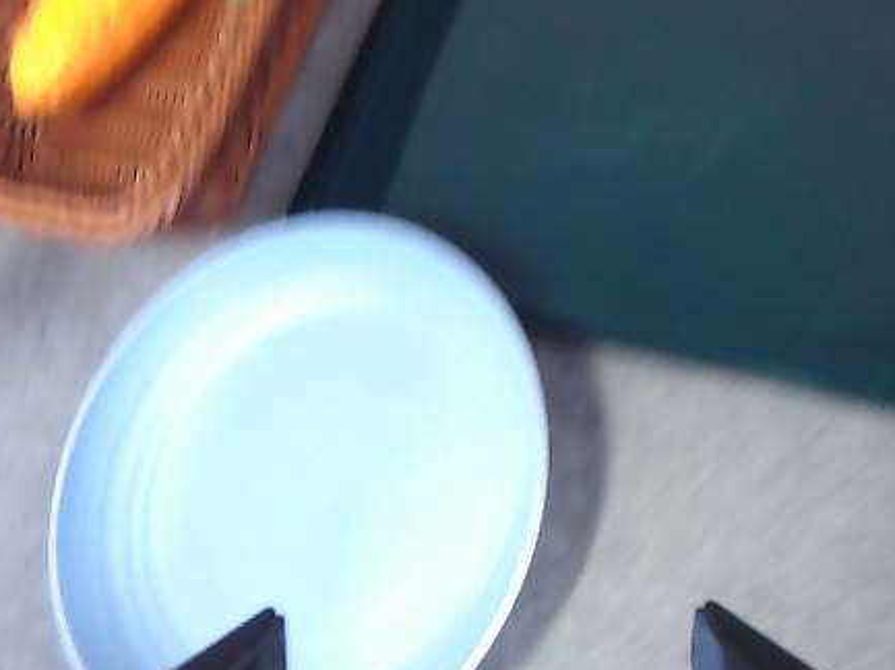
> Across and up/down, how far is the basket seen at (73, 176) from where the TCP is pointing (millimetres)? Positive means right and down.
(-191, -16)
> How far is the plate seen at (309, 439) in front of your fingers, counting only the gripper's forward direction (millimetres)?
213
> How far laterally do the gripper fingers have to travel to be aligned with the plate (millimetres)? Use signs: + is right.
-67
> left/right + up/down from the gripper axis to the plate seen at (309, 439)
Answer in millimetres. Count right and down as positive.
(-67, 62)
